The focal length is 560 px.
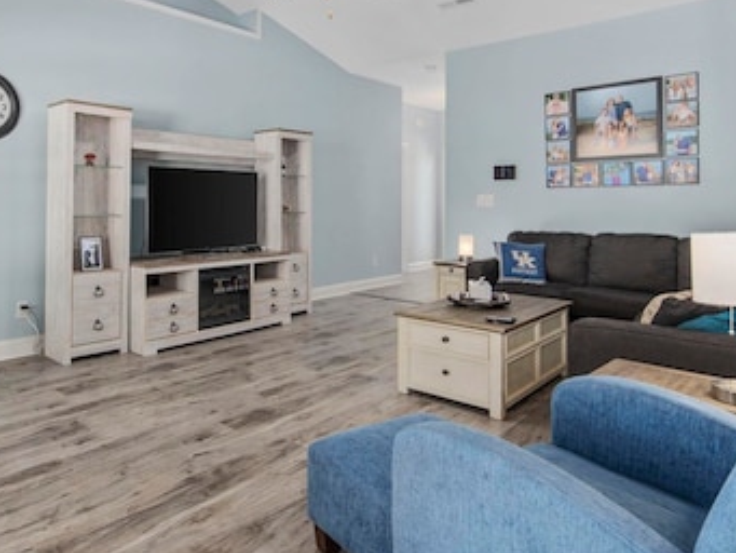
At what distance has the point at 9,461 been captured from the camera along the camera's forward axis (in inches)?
90.4

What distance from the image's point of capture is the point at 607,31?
5.34 metres

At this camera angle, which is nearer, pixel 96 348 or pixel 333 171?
pixel 96 348

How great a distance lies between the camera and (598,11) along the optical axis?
205 inches

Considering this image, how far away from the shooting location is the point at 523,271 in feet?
17.3

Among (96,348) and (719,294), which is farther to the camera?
(96,348)

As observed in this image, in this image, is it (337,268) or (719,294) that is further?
(337,268)

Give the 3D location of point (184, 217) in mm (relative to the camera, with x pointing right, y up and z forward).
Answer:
(-1552, 498, 4484)

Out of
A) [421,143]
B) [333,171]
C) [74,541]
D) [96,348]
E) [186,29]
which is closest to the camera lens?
[74,541]

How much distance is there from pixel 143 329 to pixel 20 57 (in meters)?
2.19

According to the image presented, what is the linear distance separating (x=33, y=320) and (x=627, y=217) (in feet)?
16.3

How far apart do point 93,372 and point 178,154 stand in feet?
6.73

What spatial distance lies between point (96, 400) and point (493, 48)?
5002 mm

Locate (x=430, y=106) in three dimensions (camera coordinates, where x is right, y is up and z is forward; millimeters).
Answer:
(945, 2832, 9443)

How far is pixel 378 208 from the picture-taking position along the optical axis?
7389 millimetres

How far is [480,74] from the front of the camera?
5993 millimetres

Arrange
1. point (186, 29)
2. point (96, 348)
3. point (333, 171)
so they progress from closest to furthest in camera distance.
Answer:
point (96, 348) < point (186, 29) < point (333, 171)

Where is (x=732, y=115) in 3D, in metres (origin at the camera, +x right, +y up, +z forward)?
(2.74, 1.31, 4.99)

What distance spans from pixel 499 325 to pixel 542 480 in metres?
2.07

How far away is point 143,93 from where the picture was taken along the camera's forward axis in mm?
4387

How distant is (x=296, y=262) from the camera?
17.9 ft

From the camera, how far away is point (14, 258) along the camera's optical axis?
3.65 m

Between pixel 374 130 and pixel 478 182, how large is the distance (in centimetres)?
168
